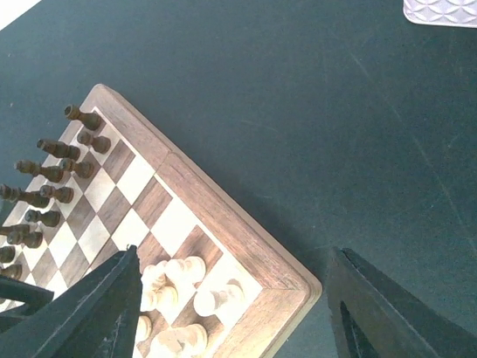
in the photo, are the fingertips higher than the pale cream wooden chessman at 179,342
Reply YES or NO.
YES
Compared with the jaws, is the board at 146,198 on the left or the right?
left
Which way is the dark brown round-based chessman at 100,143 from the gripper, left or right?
left
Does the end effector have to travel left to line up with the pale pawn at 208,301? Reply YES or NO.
YES
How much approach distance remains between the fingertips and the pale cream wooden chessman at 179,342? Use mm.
approx. 51 mm
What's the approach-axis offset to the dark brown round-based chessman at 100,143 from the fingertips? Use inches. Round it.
approx. 8 in
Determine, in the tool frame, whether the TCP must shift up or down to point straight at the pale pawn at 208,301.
down
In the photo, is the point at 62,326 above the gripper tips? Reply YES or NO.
NO
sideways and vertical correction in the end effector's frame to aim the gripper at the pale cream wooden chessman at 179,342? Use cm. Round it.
left: 3 cm and down: 11 cm
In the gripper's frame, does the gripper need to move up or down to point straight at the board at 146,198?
down
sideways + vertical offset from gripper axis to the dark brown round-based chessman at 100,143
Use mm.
left: 116 mm and down: 55 mm
